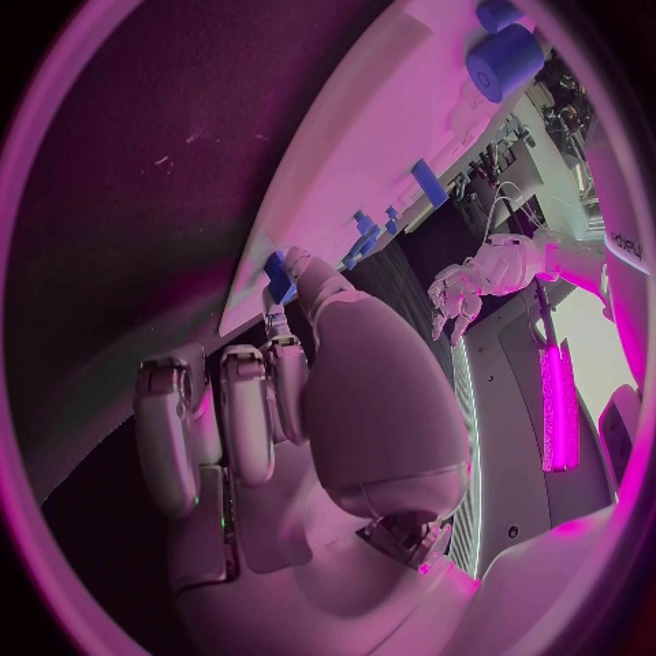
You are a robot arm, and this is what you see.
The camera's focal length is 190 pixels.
Tell me which of point 263,156 and point 435,227 is more distant from the lens. -> point 435,227
distance camera point 481,395
I need it in cm. -> 163 cm
What distance is point 451,230 from the camera at? I need it in cm. -> 201 cm
